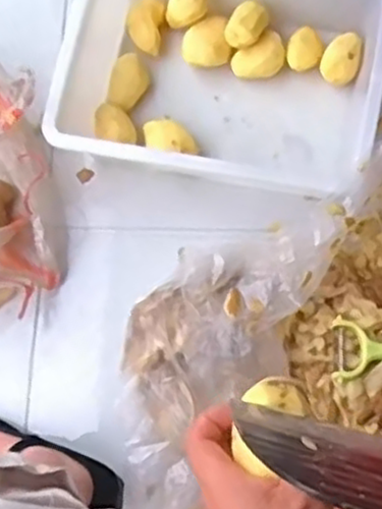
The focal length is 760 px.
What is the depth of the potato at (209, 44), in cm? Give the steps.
Edges: (208, 16), (208, 68)
Real size ≈ 6.3 cm
Size in the image = 68 − 16 = 52 px
Distance from the camera = focal length × real size / size in the image = 760 × 6.3 / 52 = 92.1 cm
